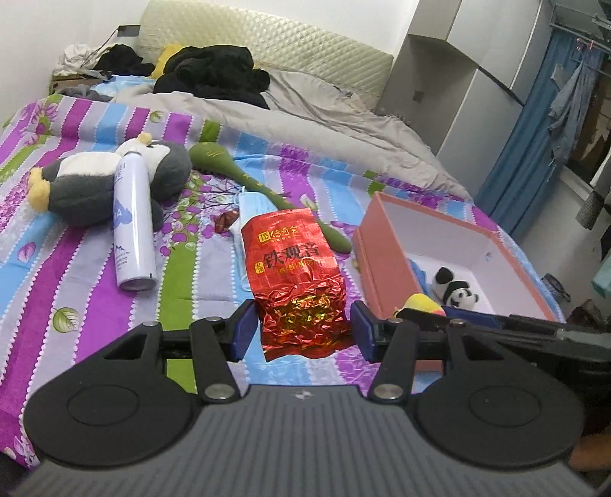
Operator: closest to cam between the striped bed seen at x=95, y=305 and the spot at x=346, y=249?
Robot: The striped bed seen at x=95, y=305
Operator: Say the depth of the spot at x=488, y=106. Roughly is fine. Say it as you would aloud.
Robot: One hundred sixty-nine centimetres
Operator: which one closer to camera, the red foil packet seen at x=295, y=283 or the spray can seen at x=131, y=222?
Robot: The red foil packet
Operator: The spot at x=284, y=220 is it farther from camera than the spot at x=92, y=206? Write 1 for yes and 0 for no.
Robot: 0
Operator: Which is nearer to us in this shot, the spot at x=480, y=156 or the plush penguin seen at x=95, y=183?
Robot: The plush penguin seen at x=95, y=183
